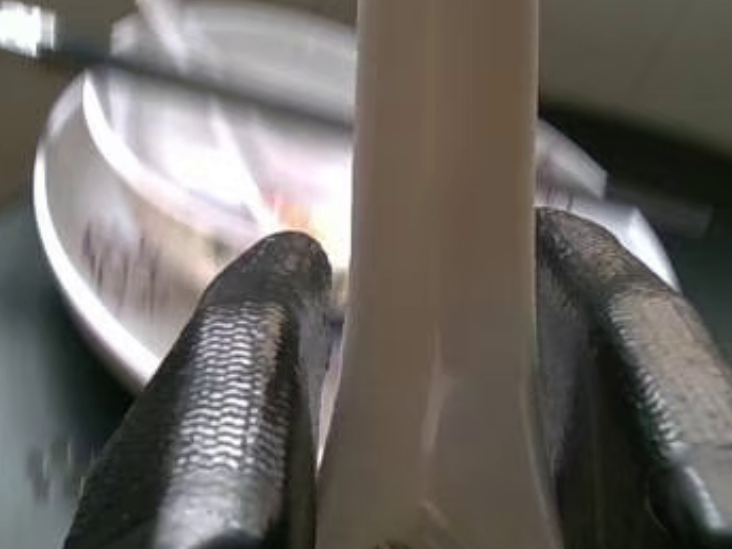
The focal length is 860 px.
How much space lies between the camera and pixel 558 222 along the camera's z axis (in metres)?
0.097

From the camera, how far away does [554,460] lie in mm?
86

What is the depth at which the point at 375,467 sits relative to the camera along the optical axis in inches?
3.45

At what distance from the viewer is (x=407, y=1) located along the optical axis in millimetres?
87

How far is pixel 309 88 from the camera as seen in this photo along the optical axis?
0.312 meters

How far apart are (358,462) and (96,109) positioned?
0.627 feet

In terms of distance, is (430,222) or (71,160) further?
(71,160)

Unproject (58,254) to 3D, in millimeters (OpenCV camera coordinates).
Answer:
(-84, -6, 232)

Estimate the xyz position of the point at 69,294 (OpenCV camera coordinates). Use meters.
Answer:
(-0.079, 0.005, 0.227)

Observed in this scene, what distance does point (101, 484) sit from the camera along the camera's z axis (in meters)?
0.062

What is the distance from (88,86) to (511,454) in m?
0.205

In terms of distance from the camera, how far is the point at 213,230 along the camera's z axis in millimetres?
246

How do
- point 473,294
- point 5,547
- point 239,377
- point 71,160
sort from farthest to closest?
1. point 71,160
2. point 5,547
3. point 473,294
4. point 239,377

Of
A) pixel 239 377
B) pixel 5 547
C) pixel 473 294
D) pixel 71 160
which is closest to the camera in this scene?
pixel 239 377

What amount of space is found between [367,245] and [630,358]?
3.0 centimetres

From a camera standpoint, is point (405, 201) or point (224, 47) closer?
point (405, 201)

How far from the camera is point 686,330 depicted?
7.1 cm

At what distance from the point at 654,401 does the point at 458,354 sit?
26mm

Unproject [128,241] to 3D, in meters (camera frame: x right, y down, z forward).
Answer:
(-0.069, -0.010, 0.247)

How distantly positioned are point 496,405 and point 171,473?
37mm

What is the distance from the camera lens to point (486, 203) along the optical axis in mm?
87
